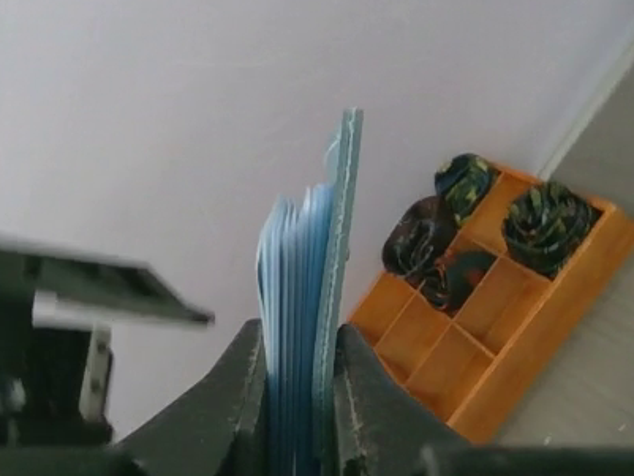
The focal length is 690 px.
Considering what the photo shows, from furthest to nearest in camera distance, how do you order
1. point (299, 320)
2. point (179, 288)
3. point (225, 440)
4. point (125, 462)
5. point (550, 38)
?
1. point (550, 38)
2. point (179, 288)
3. point (299, 320)
4. point (225, 440)
5. point (125, 462)

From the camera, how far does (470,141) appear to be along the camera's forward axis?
0.840 m

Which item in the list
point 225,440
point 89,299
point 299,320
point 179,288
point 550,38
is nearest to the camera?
point 225,440

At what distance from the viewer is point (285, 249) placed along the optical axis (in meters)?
0.108

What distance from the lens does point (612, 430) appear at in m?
0.545

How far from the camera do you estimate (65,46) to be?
26.17 inches

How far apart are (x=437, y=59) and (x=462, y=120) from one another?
82 mm

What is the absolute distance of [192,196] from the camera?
0.749 meters

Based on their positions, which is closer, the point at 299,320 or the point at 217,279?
the point at 299,320

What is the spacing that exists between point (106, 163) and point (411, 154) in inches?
13.77

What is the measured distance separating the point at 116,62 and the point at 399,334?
0.416 m

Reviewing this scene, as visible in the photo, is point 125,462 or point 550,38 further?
point 550,38

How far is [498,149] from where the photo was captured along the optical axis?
857 millimetres

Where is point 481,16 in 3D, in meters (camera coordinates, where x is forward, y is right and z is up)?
(0.795, 0.190, 0.255)

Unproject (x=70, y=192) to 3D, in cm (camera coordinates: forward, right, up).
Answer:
(70.6, -25.5, 4.7)

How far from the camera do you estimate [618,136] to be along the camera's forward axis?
2.354 ft

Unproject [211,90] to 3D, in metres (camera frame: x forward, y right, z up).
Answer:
(0.722, -0.111, 0.154)

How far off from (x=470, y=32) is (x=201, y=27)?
311mm

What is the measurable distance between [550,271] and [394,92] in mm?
285

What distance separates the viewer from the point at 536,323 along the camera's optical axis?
0.615m

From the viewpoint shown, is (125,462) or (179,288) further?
(179,288)

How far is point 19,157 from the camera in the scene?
0.681 meters

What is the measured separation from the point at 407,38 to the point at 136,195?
1.137 feet
